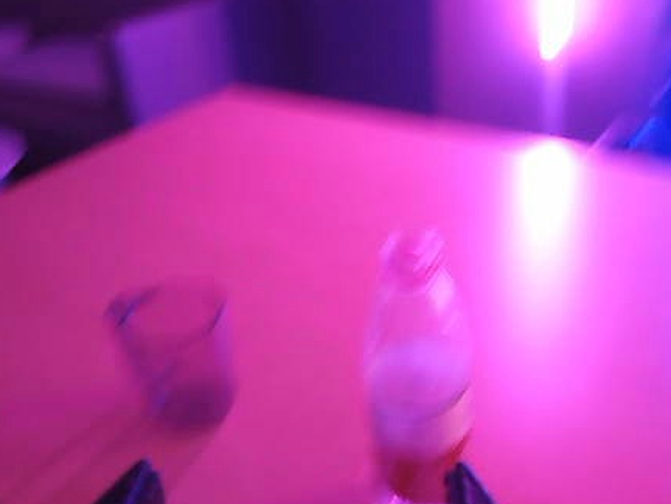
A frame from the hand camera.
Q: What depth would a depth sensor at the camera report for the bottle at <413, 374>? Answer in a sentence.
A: I'd say 0.411 meters.
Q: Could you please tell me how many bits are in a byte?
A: Eight bits.
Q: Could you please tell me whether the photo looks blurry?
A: Yes, it's quite blurry.
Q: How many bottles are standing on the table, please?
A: One bottle.
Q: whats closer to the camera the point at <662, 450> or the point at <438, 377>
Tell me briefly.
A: Looks like the point at <438, 377>.
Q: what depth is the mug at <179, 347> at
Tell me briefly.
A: About 0.549 meters from the camera.
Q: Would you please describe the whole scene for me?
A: A see-through cup and a bottle with a pale label stand on a wide tabletop bathed in vivid pink light. A bright light glows at the upper right and reflects off the surface, while the background is dark and purple. The picture is blurred, and the dark tips of a gripper show along the bottom edge.
